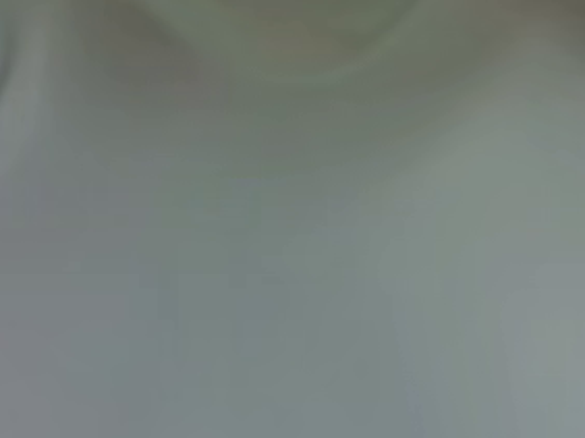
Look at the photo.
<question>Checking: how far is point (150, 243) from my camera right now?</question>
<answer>0.298 metres.</answer>
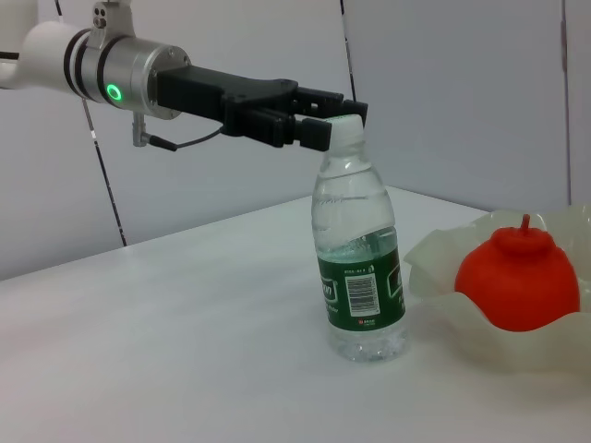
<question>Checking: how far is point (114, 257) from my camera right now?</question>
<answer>0.803 metres.</answer>
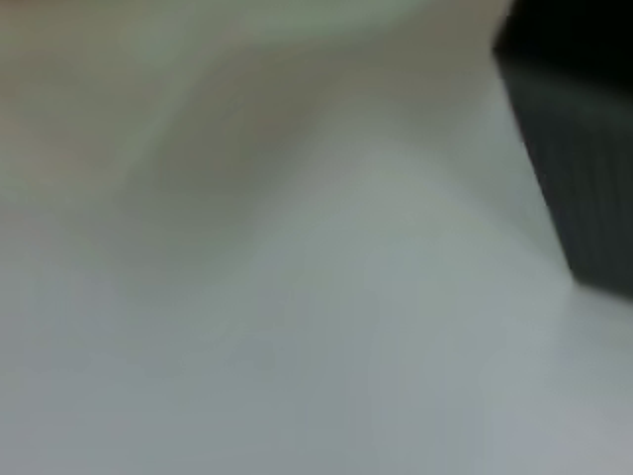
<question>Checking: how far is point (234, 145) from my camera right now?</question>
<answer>0.265 metres.</answer>
